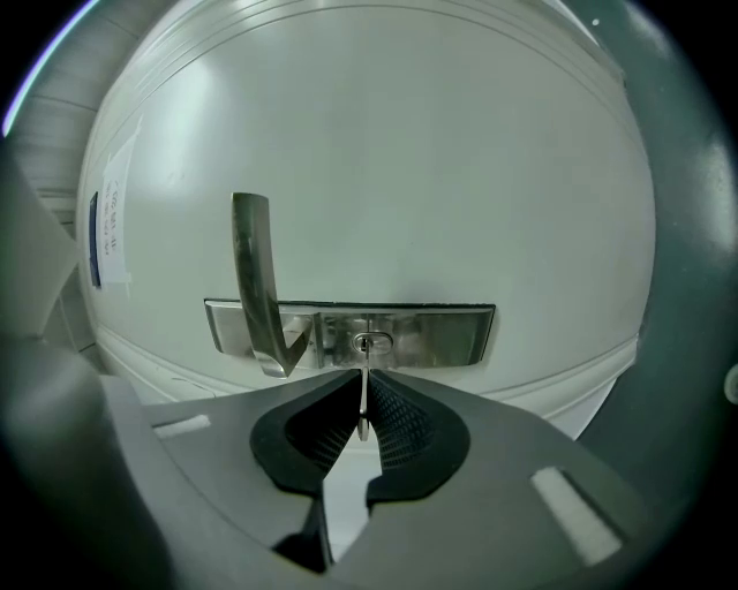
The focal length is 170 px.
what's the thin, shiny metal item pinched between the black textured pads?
It's a key.

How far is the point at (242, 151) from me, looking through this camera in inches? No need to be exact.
5

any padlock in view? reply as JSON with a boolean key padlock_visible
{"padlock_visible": false}

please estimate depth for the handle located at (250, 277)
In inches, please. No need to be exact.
4

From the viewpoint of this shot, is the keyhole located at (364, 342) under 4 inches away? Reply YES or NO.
NO

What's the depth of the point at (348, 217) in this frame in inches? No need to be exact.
5

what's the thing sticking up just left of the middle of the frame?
It's a metal door lever handle.

